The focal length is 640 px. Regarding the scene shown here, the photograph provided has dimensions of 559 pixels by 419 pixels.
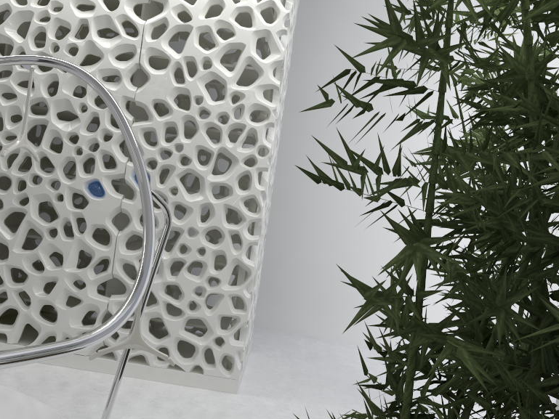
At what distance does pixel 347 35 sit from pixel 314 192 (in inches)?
64.9

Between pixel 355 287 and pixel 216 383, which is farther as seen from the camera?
pixel 216 383

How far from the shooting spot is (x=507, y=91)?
1977mm

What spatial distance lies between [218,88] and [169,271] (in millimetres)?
1854

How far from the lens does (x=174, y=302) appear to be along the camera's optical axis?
4544mm

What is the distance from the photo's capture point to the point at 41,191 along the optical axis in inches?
179

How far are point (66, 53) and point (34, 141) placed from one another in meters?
1.26

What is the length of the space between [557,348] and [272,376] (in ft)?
11.1

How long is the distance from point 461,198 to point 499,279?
1.30ft

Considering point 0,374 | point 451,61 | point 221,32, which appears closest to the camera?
point 451,61

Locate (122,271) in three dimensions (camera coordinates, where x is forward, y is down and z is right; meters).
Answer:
(4.58, 0.44, -1.13)

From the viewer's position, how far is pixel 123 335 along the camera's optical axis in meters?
4.55

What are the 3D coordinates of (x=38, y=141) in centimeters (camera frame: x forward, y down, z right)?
(569, -61, -215)

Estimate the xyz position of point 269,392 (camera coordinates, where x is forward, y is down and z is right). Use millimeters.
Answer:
(4680, 1334, -75)

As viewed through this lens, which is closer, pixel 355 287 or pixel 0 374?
pixel 355 287

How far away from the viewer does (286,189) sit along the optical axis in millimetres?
6758

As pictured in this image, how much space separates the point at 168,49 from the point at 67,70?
0.92m

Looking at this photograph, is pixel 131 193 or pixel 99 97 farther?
pixel 99 97

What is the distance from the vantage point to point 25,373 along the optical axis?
4296mm

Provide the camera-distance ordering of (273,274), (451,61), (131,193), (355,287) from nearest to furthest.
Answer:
(355,287) → (451,61) → (131,193) → (273,274)

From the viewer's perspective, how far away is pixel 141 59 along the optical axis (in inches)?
177

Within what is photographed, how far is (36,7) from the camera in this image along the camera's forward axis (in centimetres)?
452

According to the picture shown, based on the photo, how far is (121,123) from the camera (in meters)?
3.53
